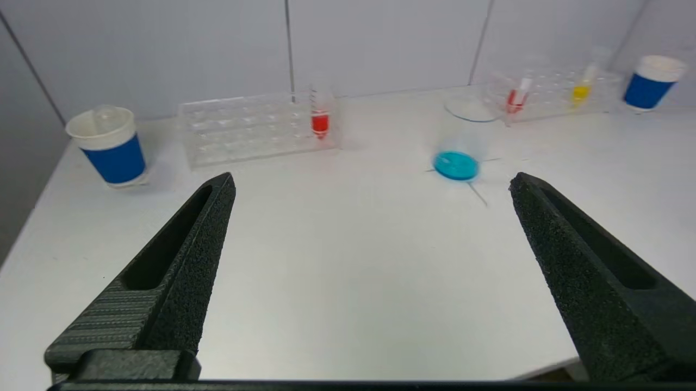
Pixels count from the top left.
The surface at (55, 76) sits 56.6 cm from the camera.
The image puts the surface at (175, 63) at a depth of 59.8 cm.
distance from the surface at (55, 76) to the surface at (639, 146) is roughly 99.8 cm
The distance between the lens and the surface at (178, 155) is 58.5 cm.
